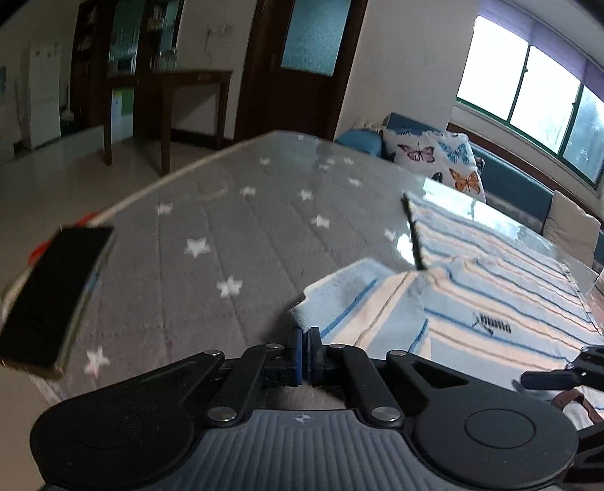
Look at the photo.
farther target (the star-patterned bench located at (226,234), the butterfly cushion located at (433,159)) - The butterfly cushion
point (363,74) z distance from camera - 65 inches
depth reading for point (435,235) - 14 inches
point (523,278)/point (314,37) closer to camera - Point (523,278)
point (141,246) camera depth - 9 inches
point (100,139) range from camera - 91 inches
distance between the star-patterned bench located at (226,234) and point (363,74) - 78 inches
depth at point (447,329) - 9 inches
